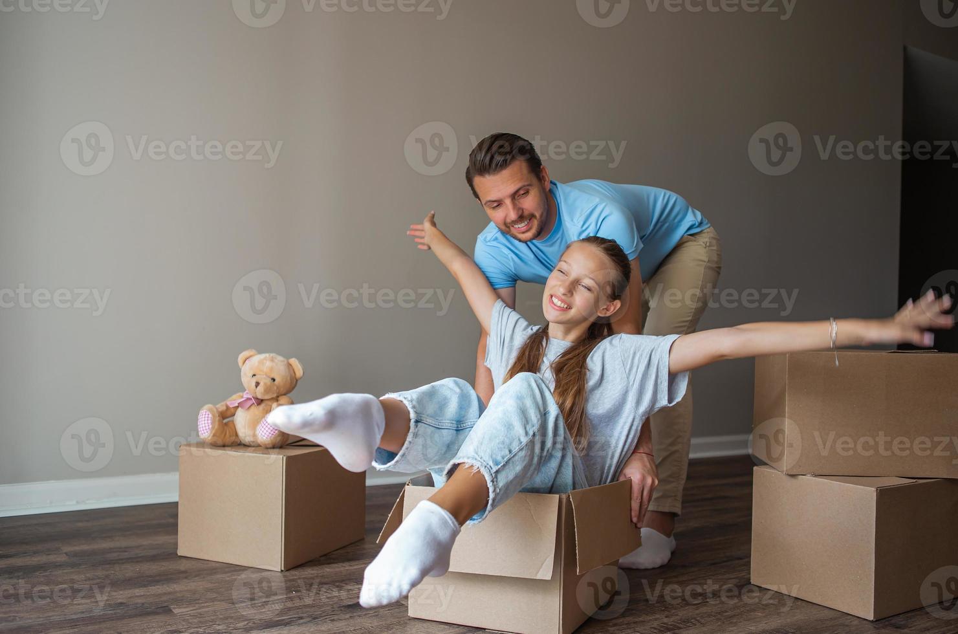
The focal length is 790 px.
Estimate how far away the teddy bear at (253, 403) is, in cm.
183.0
